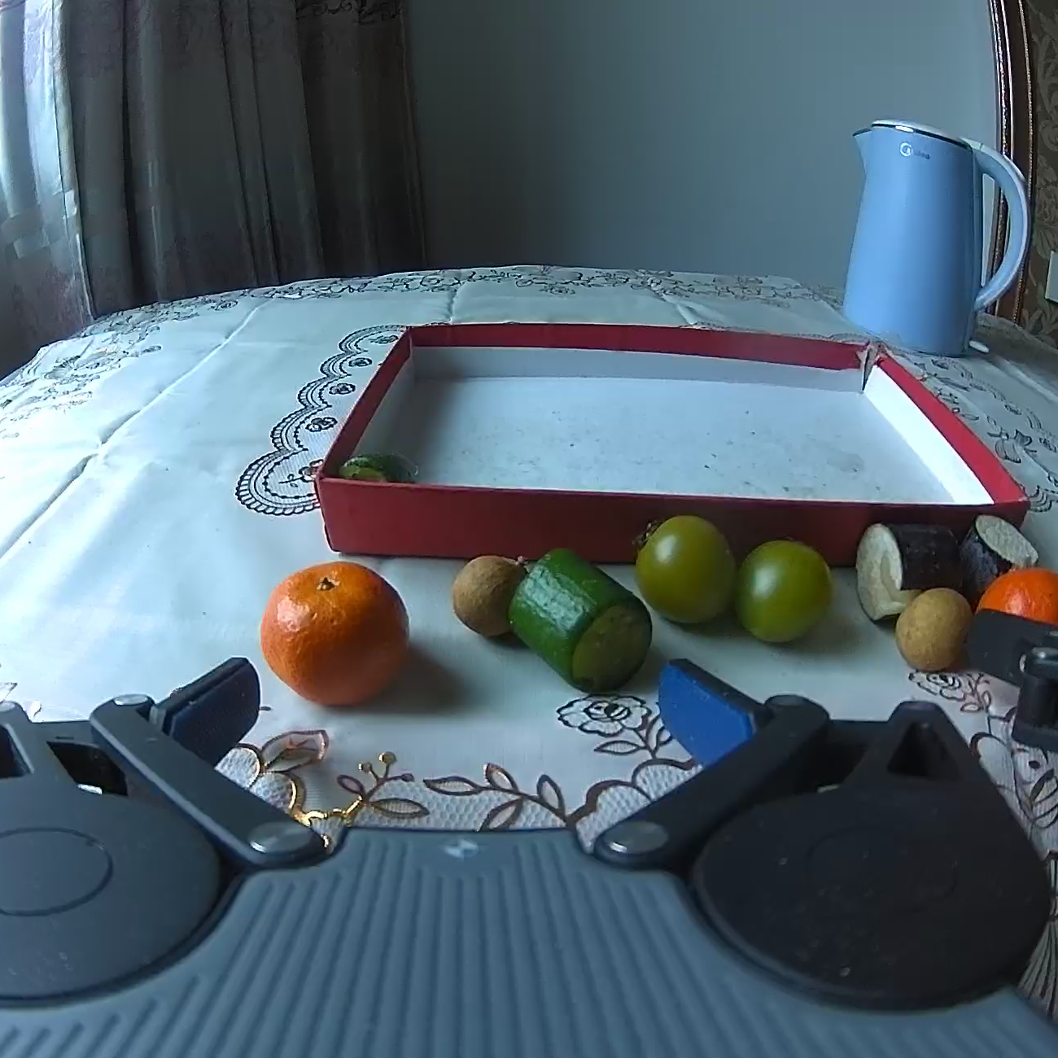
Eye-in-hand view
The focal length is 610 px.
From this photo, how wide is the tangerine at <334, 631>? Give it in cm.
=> ~4.3 centimetres
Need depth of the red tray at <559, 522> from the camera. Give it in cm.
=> ~21.1 centimetres
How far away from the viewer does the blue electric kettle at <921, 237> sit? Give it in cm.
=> ~40.8 centimetres
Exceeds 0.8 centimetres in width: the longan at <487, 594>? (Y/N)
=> Y
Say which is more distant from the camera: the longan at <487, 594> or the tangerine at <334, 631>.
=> the longan
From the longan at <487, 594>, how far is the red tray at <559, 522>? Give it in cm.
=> ~4.3 centimetres
